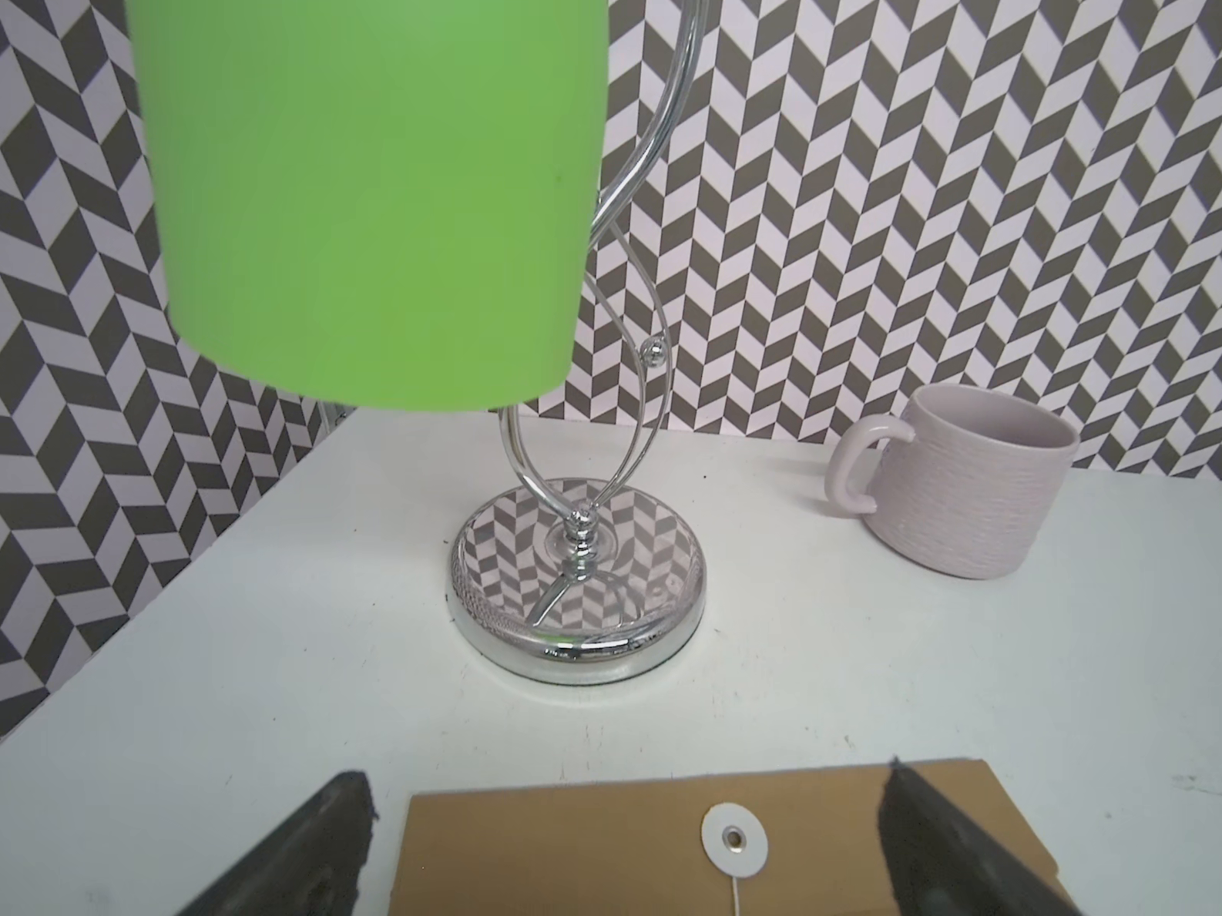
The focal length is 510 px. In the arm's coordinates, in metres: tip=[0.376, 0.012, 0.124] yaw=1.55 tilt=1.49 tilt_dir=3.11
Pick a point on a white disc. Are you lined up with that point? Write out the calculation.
White disc: at (735, 840)
Where the gripper would land, going straight down: below the picture
Error right in the picture: about 0.061 m
Error up in the picture: about 0.051 m
Picture right, in the arm's axes = (cos(yaw), sin(yaw)) = (cos(1.55), sin(1.55)) = (0.021, 1.000)
Picture up, in the arm's axes = (-sin(yaw), cos(yaw)) = (-1.000, 0.021)
Move = error right * picture right + error up * picture up = 0.061 * (0.021, 1.000) + 0.051 * (-1.000, 0.021) = (-0.050, 0.062) m
Goal = tip + move = (0.376, 0.012) + (-0.050, 0.062) = (0.326, 0.074) m
Distance to move = sqrt((-0.050)^2 + 0.062^2) = 0.080 m
Lined up (within 0.02 m)? 0.080 >= 0.02, so no
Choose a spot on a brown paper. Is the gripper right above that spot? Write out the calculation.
Brown paper: at (586, 850)
Where the gripper would land, going straight down: below the picture
Error right in the picture: about 0.002 m
Error up in the picture: about 0.046 m
Picture right, in the arm's axes = (cos(yaw), sin(yaw)) = (cos(1.55), sin(1.55)) = (0.021, 1.000)
Picture up, in the arm's axes = (-sin(yaw), cos(yaw)) = (-1.000, 0.021)
Move = error right * picture right + error up * picture up = 0.002 * (0.021, 1.000) + 0.046 * (-1.000, 0.021) = (-0.046, 0.003) m
Goal = tip + move = (0.376, 0.012) + (-0.046, 0.003) = (0.330, 0.015) m
Distance to move = sqrt((-0.046)^2 + 0.003^2) = 0.046 m
Lined up (within 0.02 m)? 0.046 >= 0.02, so no
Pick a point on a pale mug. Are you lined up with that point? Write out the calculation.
Pale mug: at (977, 455)
Where the gripper would land, going straight down: below the picture
Error right in the picture: about 0.223 m
Error up in the picture: about 0.210 m
Picture right, in the arm's axes = (cos(yaw), sin(yaw)) = (cos(1.55), sin(1.55)) = (0.021, 1.000)
Picture up, in the arm's axes = (-sin(yaw), cos(yaw)) = (-1.000, 0.021)
Move = error right * picture right + error up * picture up = 0.223 * (0.021, 1.000) + 0.210 * (-1.000, 0.021) = (-0.205, 0.227) m
Goal = tip + move = (0.376, 0.012) + (-0.205, 0.227) = (0.171, 0.239) m
Distance to move = sqrt((-0.205)^2 + 0.227^2) = 0.306 m
Lined up (within 0.02 m)? 0.306 >= 0.02, so no
